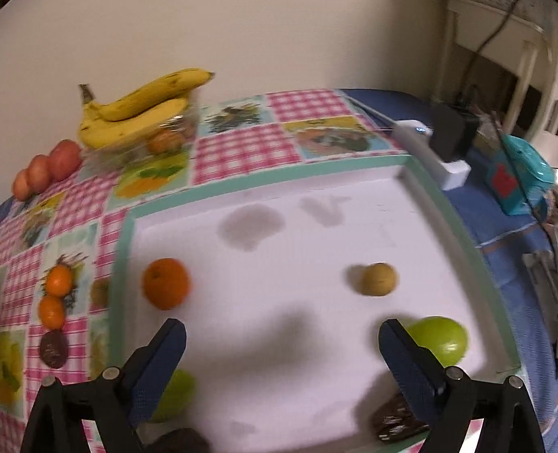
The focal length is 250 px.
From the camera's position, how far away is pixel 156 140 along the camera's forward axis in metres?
0.30

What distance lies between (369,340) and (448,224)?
0.432 ft

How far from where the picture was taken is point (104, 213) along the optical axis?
25.5 cm

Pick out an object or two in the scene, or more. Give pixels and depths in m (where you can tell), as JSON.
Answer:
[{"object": "dark fruit", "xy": [53, 349]}, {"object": "teal box", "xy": [521, 177]}, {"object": "white tray", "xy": [282, 379], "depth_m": 0.143}, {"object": "brownish fruit", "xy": [379, 279], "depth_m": 0.160}]

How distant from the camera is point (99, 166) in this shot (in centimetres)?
29.5

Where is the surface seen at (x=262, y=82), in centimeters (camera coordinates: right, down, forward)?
(-3.0, -27.3, 41.4)

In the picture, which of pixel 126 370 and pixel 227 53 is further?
pixel 227 53

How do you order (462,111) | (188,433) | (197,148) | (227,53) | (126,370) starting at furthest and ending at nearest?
(227,53), (197,148), (462,111), (188,433), (126,370)

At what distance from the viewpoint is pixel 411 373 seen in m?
0.07

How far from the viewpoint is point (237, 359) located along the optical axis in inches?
6.01

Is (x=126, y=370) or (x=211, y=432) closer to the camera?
(x=126, y=370)

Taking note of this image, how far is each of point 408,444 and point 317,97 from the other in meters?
0.47

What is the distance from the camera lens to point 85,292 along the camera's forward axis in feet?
0.64

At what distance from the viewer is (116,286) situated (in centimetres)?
16.6

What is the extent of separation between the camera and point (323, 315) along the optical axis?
0.554 feet

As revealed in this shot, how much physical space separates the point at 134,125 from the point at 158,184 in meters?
0.10

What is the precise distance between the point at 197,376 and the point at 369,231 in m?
0.18

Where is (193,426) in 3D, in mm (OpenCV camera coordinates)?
(-60, 135, 122)
